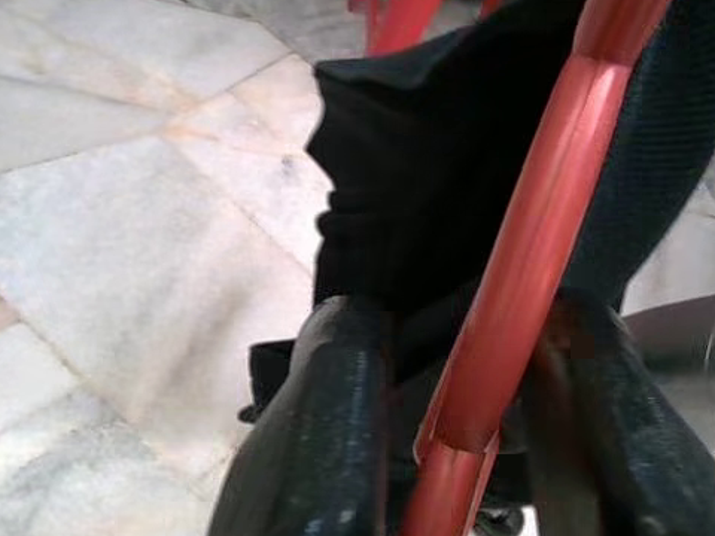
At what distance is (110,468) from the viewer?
0.716 meters

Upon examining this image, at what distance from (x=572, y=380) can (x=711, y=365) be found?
271mm

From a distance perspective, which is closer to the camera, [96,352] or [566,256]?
[566,256]

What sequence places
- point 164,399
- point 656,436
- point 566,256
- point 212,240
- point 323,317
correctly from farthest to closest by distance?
1. point 212,240
2. point 164,399
3. point 323,317
4. point 566,256
5. point 656,436

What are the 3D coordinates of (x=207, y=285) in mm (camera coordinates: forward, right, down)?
(869, -208, 25)

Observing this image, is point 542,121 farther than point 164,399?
No

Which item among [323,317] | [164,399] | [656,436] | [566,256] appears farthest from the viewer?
[164,399]

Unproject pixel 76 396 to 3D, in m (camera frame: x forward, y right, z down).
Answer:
(0.748, -0.335, 0.156)

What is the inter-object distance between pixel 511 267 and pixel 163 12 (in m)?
1.155

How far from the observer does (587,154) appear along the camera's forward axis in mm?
80

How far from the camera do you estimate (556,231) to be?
0.080 metres

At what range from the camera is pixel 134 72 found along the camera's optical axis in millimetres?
1012

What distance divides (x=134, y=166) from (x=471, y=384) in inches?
36.58

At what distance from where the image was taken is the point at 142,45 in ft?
3.417

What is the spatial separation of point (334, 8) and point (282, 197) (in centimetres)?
47.6

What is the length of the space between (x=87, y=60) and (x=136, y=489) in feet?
2.211

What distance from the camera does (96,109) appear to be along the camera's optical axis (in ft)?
3.155

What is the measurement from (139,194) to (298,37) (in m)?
0.451

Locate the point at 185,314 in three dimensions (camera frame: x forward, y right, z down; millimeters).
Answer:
(841, -232, 65)

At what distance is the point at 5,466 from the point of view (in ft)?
2.280

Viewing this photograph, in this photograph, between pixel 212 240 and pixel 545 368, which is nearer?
pixel 545 368

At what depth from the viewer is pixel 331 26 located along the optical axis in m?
1.188

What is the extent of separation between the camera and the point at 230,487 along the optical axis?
6.6cm
